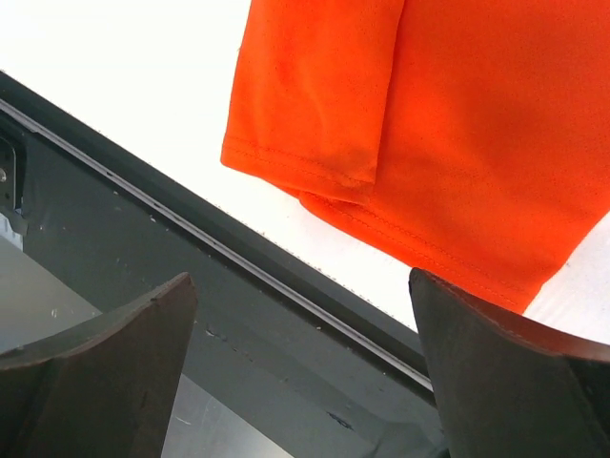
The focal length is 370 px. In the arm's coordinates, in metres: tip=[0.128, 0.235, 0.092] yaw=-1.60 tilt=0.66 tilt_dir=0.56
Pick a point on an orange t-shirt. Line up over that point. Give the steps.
Orange t-shirt: at (439, 128)
Spot straight below the gripper: (350, 229)
Offset right in the picture ≈ 0.040 m
Offset up in the picture ≈ 0.054 m
Picture right, in the arm's axes = (cos(yaw), sin(yaw)) = (cos(-1.60), sin(-1.60)) = (-0.029, -1.000)
Picture up, in the arm's axes = (-sin(yaw), cos(yaw)) = (1.000, -0.029)
Move = offset right × picture right + offset up × picture up = 0.040 × (-0.029, -1.000) + 0.054 × (1.000, -0.029) = (0.053, -0.042) m
Goal = tip + move = (0.128, 0.235) + (0.053, -0.042) = (0.181, 0.193) m
Length of the move = √(0.053² + (-0.042)²) = 0.068 m
Lined up before the move (within 0.02 m)? 0.068 ≥ 0.02, so no
